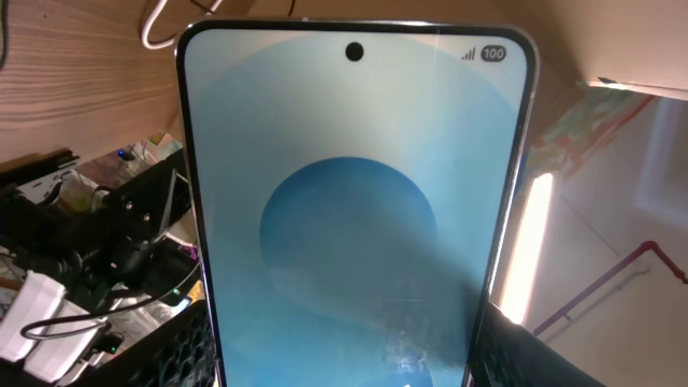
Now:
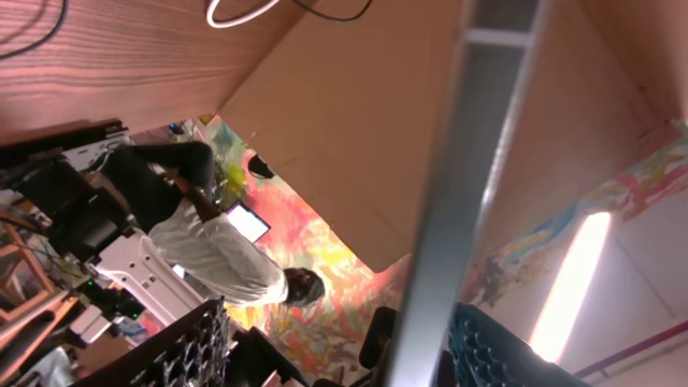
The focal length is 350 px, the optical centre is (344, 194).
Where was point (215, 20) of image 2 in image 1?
[150, 43]
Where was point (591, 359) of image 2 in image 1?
[556, 308]
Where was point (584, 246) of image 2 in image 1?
[534, 207]
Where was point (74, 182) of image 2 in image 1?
[32, 216]
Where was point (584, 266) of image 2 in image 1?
[537, 224]
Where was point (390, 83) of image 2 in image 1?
hidden
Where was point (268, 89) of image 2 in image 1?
hidden
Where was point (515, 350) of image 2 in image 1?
on the gripper
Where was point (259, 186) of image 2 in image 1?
hidden
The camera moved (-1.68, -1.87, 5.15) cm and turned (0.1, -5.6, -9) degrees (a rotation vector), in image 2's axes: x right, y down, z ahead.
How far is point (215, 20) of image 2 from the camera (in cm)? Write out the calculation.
Same point in image 1: (150, 43)
Lens distortion: small
Without the rotation = (150, 43) rotated by (-0.1, 5.6, 9) degrees = (217, 26)
Disparity in y = 26 - 20 = 6 px, too small to triangulate
Depth by eye: about 51.9 cm
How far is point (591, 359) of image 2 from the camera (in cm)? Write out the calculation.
Same point in image 1: (556, 308)
Lens distortion: small
Without the rotation = (556, 308) rotated by (-0.1, 5.6, 9) degrees = (583, 353)
Disparity in x = 583 - 591 = -8 px, too small to triangulate
Depth by eye: about 203.8 cm
